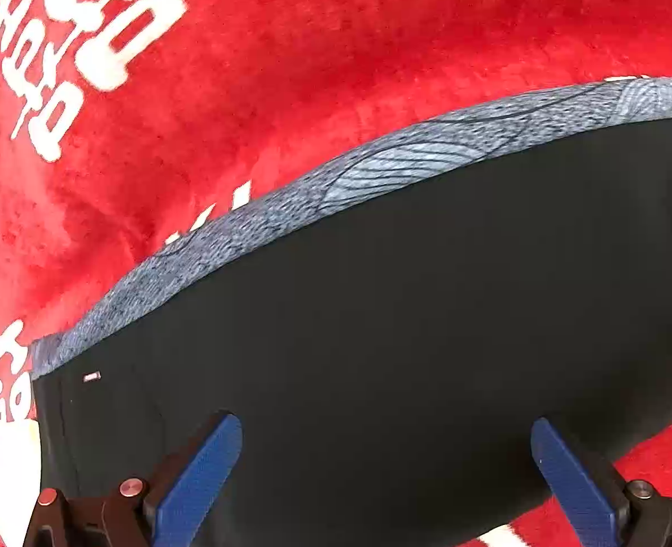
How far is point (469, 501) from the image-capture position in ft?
0.323

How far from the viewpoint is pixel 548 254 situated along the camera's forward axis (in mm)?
116

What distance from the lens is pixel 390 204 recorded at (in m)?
0.148

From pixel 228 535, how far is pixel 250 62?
0.756 feet

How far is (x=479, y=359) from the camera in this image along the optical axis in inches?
4.53

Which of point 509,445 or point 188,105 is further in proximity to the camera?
point 188,105

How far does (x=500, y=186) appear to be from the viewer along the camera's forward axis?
131 mm

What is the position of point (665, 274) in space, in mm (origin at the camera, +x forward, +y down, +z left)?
(92, -4, -130)

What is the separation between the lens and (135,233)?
0.242m

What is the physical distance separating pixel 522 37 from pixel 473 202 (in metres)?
0.129

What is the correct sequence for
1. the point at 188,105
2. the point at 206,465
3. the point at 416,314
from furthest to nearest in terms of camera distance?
1. the point at 188,105
2. the point at 416,314
3. the point at 206,465

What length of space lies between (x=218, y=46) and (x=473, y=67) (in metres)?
0.142

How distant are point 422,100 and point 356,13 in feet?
0.221

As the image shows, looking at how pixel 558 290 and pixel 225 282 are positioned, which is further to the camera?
pixel 225 282

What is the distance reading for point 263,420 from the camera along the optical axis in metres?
0.141

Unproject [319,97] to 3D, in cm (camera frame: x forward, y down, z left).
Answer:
(18.6, -10.3, 1.3)

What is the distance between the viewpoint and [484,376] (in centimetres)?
11.2

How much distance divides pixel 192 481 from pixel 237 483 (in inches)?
2.98

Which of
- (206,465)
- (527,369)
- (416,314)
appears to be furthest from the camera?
(416,314)

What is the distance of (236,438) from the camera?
0.336 feet

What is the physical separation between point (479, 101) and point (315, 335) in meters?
0.153

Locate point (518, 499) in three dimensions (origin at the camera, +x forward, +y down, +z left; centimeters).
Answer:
(9.2, 8.0, -6.3)
